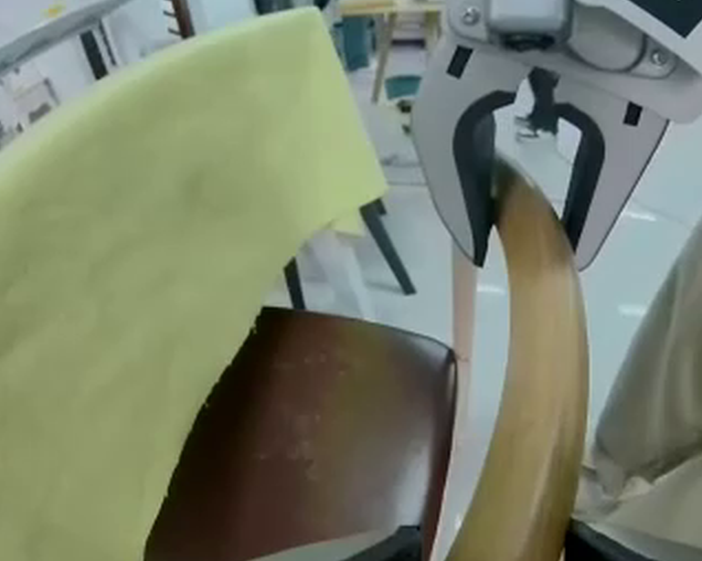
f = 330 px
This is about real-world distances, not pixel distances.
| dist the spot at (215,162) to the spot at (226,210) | 4.3 centimetres |
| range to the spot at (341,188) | 50.1 centimetres |
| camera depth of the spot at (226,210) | 32.3 centimetres |
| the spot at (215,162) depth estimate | 30.2 centimetres |
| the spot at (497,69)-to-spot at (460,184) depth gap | 3.4 centimetres |
